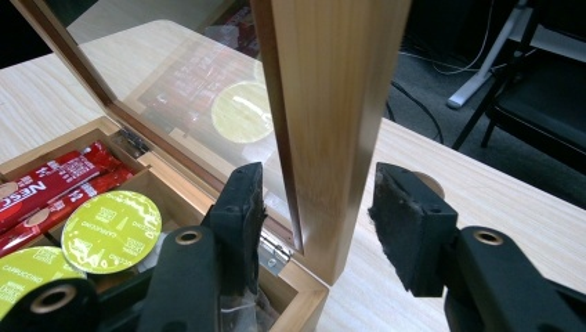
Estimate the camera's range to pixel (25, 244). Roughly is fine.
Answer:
17 centimeters
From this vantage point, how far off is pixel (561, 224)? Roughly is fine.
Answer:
29 centimeters
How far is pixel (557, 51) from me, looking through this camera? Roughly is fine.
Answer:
143 centimeters
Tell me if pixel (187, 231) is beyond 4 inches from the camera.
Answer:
no
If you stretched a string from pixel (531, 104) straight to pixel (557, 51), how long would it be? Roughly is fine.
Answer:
95 centimeters
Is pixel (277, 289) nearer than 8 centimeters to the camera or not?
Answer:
no
